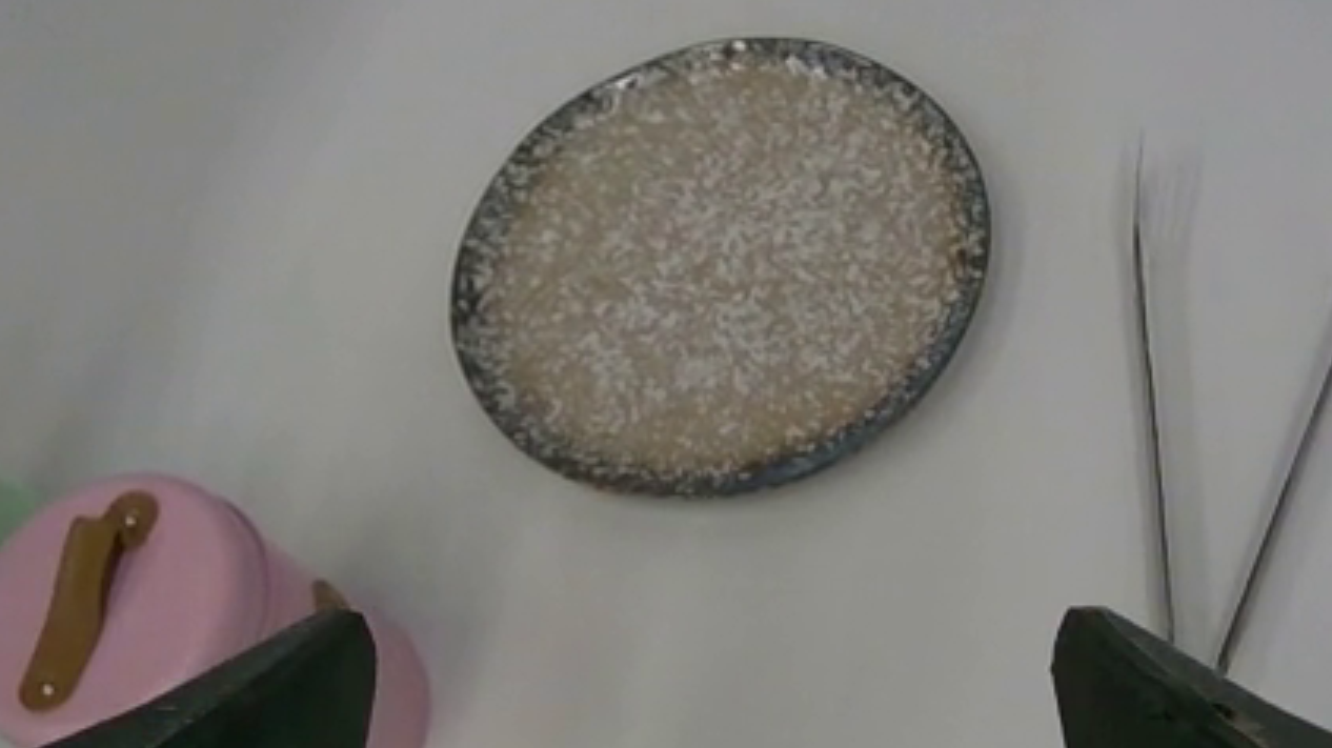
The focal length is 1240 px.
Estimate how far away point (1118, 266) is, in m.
0.591
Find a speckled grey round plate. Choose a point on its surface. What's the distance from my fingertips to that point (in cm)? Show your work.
Where the fingertips would meet: at (710, 629), depth ≈ 14.9 cm
Speckled grey round plate: at (724, 263), depth ≈ 63.1 cm
Ahead = object depth − fingertip depth = 63.1 − 14.9 = 48.2 cm
Right of the fingertips ≈ -0.5 cm
Down from the fingertips ≈ -12.1 cm
Straight-line distance = √(ahead² + right² + down²) = √(48.2² + (-0.5)² + (-12.1)²) = 49.7 cm
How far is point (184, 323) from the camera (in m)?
0.697
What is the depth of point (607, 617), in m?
0.567
